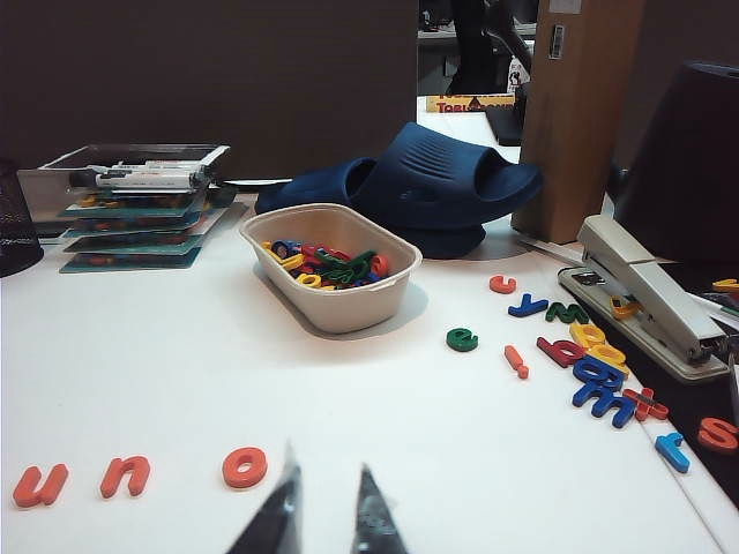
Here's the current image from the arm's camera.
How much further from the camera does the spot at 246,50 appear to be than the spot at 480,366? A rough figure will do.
247 mm
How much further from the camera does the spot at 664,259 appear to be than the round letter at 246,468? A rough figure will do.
230 mm
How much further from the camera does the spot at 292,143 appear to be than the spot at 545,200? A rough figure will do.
144 mm
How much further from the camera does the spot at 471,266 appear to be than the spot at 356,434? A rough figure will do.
197 mm
